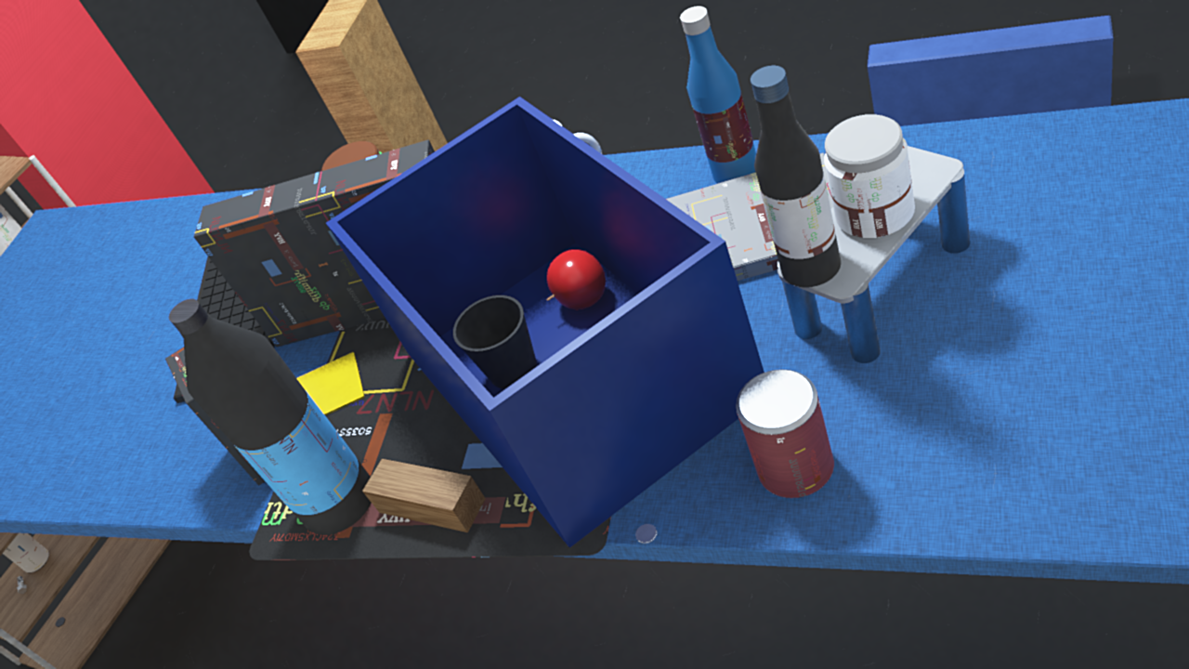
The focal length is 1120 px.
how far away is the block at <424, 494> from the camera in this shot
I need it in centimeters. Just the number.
114

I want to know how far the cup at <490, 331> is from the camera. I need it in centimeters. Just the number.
128

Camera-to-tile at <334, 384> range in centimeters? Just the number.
136

